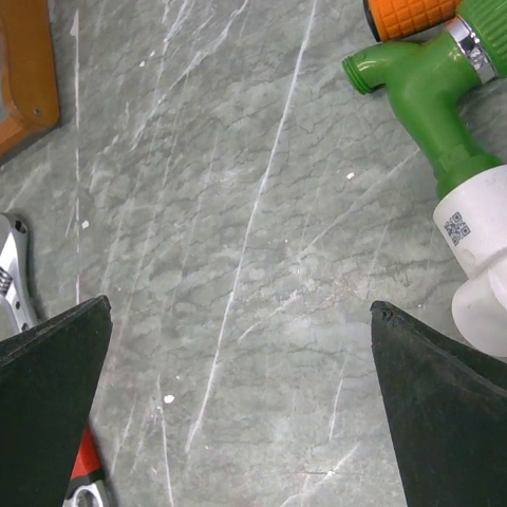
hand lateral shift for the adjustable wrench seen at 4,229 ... left by 194mm
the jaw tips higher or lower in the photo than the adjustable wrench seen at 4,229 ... lower
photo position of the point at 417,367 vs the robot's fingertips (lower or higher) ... lower
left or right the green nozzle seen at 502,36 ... right
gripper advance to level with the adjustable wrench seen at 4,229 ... 165mm
